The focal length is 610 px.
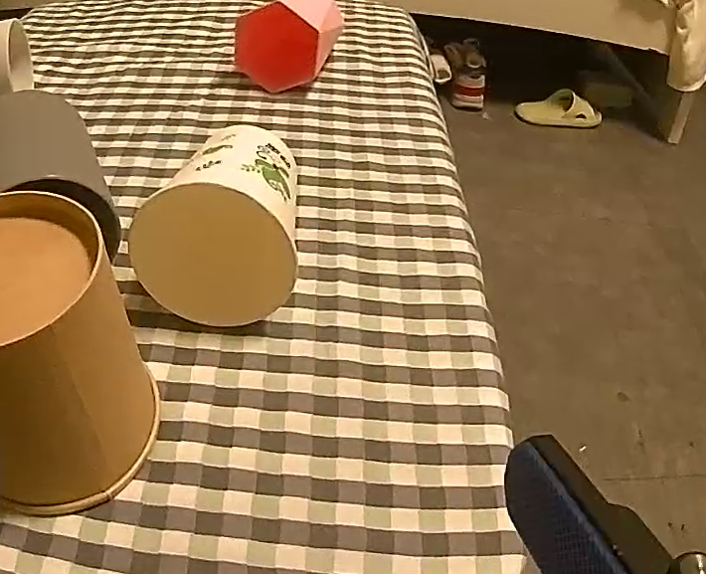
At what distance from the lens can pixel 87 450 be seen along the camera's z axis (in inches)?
7.16

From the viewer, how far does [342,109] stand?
16.03 inches

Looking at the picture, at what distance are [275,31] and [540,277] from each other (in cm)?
80.7

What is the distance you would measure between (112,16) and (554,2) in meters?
1.07

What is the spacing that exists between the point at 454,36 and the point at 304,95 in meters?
1.24

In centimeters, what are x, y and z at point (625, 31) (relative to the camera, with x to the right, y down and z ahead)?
(67.0, -58.4, 126.7)

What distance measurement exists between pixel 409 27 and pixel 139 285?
0.38m

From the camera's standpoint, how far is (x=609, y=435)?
0.85 metres

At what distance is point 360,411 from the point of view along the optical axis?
0.792 ft

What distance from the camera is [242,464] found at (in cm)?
21.9

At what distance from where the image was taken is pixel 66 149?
24.5cm

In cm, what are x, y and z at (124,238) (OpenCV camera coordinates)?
(-11.5, -2.4, 29.6)

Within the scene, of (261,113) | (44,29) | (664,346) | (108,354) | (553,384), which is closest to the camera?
(108,354)

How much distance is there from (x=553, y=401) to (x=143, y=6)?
2.512 feet

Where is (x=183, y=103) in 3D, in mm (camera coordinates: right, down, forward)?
(-114, -126, 397)

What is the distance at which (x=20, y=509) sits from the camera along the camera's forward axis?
7.38 inches

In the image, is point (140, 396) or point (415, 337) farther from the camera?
point (415, 337)

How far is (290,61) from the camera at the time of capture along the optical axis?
0.40 metres

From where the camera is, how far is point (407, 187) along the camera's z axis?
350 millimetres

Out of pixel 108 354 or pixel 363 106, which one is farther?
pixel 363 106

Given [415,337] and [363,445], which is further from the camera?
[415,337]

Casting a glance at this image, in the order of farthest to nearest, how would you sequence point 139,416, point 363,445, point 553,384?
1. point 553,384
2. point 363,445
3. point 139,416

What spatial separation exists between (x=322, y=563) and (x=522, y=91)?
1.58m
